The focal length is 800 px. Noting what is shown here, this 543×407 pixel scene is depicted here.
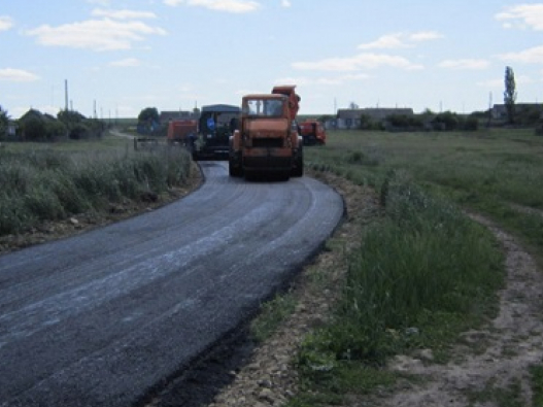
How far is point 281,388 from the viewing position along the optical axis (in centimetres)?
657

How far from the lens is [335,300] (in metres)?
9.64

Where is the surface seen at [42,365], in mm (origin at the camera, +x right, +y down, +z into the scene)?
(-1991, 1410, 6880)

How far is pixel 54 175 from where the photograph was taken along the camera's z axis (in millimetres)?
18706

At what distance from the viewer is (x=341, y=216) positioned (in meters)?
18.5

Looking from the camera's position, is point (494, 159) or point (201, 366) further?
point (494, 159)

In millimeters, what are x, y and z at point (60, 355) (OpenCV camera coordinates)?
(-1912, 1382, 7163)

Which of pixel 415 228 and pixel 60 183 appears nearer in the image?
pixel 415 228

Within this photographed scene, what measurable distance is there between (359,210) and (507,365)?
11.8 meters

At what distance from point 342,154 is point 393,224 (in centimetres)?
3476

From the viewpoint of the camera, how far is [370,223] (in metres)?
16.1

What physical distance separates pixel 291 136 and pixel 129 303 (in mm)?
20443

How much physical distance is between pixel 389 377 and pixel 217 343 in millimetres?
1798

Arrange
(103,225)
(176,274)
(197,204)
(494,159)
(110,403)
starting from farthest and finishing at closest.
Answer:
1. (494,159)
2. (197,204)
3. (103,225)
4. (176,274)
5. (110,403)

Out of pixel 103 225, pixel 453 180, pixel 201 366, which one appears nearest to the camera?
pixel 201 366

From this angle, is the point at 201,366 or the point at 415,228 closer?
the point at 201,366

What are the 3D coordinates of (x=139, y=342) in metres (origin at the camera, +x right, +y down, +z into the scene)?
(-1.28, 1.35, 7.72)

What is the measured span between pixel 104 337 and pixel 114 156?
17.0 meters

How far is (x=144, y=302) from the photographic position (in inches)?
369

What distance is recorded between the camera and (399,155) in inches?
1982

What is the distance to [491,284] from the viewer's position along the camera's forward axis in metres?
11.2

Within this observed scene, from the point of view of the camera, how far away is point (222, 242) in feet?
45.7

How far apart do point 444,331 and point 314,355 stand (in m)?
1.98
